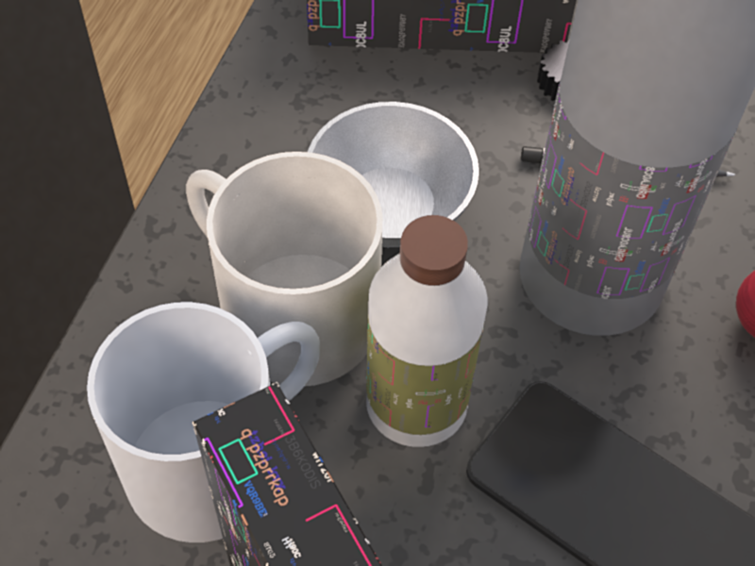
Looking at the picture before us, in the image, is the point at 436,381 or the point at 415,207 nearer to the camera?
the point at 436,381

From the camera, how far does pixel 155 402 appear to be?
60.6 cm

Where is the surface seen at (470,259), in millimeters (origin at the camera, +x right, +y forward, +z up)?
(56, 685, 14)

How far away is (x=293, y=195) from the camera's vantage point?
2.070 feet

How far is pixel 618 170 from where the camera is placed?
0.54m

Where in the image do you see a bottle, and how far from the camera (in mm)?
[424, 334], 523 mm

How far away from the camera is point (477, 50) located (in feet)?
2.56

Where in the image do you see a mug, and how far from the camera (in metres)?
(294, 246), 0.672 metres

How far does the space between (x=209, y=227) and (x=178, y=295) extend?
0.10m

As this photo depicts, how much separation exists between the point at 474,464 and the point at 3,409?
0.83 meters

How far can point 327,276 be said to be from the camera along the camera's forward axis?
672 mm

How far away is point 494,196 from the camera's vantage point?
0.71 metres

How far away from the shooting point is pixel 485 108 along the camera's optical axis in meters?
0.75

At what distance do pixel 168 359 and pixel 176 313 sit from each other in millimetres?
43

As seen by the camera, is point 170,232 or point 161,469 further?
point 170,232

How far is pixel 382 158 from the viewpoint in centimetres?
71.7

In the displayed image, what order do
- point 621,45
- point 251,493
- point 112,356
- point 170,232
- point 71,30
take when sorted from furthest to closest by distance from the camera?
point 71,30 > point 170,232 > point 112,356 > point 621,45 > point 251,493

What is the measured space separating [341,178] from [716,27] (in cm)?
22.1

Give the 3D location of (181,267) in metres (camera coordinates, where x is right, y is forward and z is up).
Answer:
(-0.117, 0.678, 0.009)
